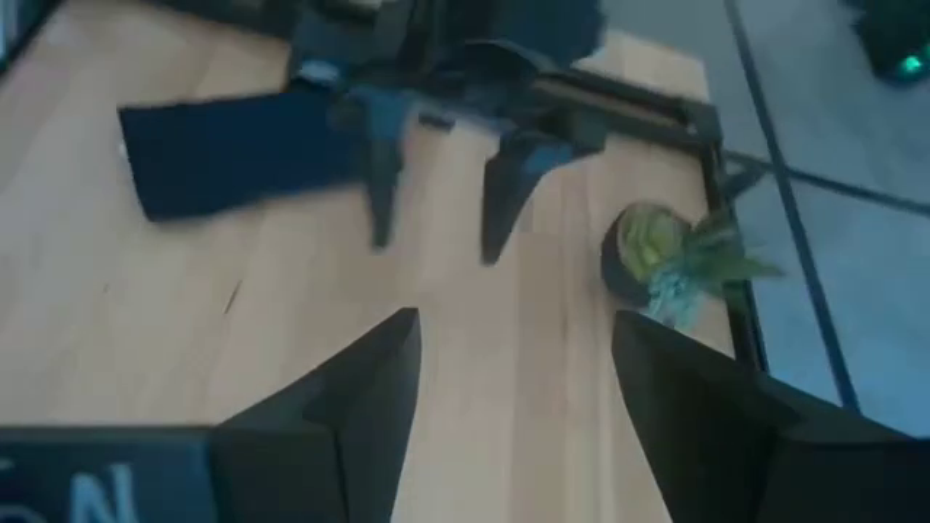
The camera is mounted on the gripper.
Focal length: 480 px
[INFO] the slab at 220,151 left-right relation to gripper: left
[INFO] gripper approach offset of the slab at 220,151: 304 mm
